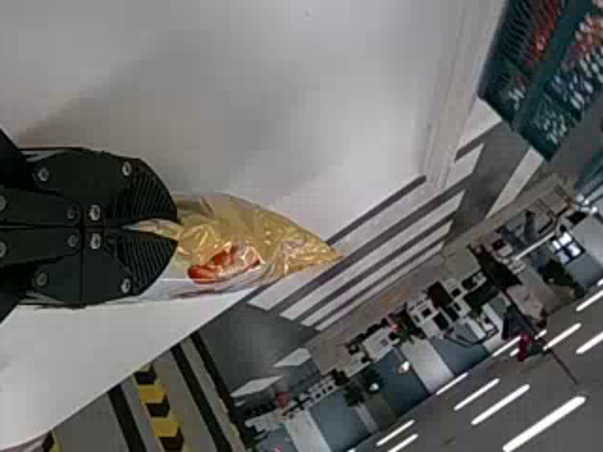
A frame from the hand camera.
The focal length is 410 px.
From the camera's viewpoint, the farther of the spot at (270,375) and the spot at (81,390) is the spot at (270,375).
The photo places the spot at (400,296) at a depth of 7.27 m.
As the crow flies, the spot at (530,93) to the spot at (81,390) is 0.69 m.
The spot at (149,383) sits 2.24 m from the camera.
The spot at (149,383) and the spot at (244,334) sit about 1.74 m from each other.
